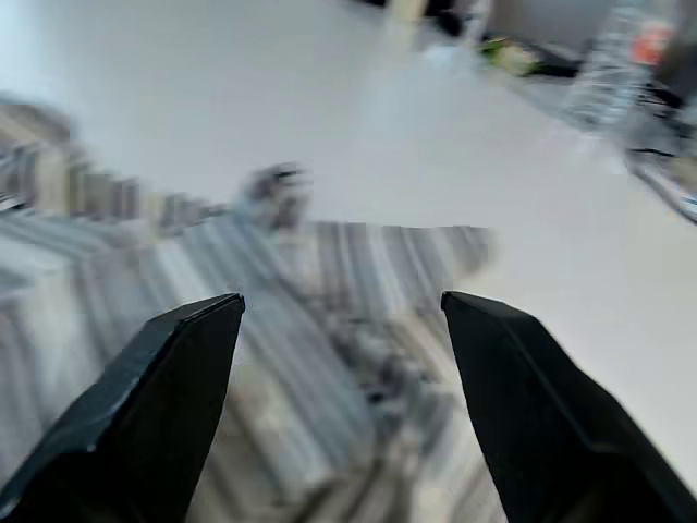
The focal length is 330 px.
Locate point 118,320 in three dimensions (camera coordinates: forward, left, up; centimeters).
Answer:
(14.7, 10.1, -1.8)

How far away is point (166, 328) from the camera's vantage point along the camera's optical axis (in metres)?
0.07

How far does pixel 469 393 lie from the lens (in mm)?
85

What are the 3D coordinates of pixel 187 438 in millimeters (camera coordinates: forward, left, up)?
(67, 32, -32)

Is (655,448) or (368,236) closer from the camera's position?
(655,448)

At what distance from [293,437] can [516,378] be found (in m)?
0.10

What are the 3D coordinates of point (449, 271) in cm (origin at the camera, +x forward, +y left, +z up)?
(23.3, -7.2, 0.6)

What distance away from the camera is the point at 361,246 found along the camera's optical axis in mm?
226

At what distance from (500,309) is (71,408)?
85mm

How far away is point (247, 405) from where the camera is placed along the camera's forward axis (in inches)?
5.26

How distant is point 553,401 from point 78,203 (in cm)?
24.4

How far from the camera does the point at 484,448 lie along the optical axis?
2.99 inches

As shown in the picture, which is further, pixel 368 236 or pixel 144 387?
pixel 368 236

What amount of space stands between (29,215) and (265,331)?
147 millimetres

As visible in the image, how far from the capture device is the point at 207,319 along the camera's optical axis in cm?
7.8

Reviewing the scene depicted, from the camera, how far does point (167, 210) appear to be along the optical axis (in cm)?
20.4

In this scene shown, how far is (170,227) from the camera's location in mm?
196

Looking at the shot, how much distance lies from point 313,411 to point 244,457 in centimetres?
3.1

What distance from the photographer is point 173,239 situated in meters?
0.19

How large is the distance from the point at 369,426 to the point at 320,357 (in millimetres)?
38
